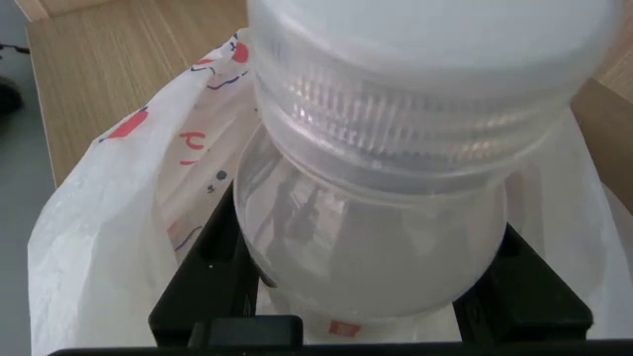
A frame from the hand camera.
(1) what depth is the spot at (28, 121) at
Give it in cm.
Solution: 111.3 cm
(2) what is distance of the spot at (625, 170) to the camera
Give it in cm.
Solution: 25.0 cm
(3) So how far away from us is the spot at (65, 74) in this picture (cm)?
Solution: 27.3 cm
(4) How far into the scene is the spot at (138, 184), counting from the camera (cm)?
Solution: 12.6 cm
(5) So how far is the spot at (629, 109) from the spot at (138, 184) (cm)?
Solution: 37.6 cm
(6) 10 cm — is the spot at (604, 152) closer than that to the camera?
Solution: No
